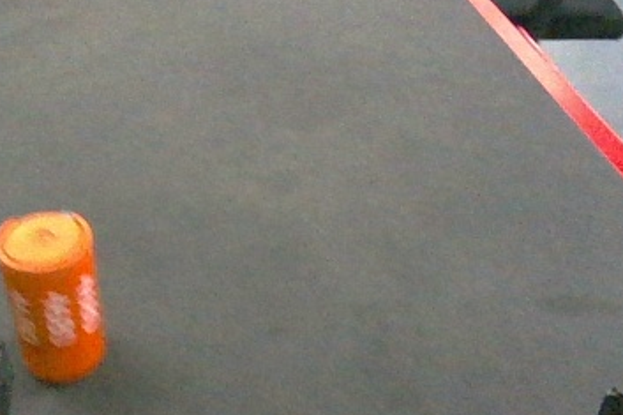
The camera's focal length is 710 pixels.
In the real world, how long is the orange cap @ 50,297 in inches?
4

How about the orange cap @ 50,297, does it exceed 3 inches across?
No.

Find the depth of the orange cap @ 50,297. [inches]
13

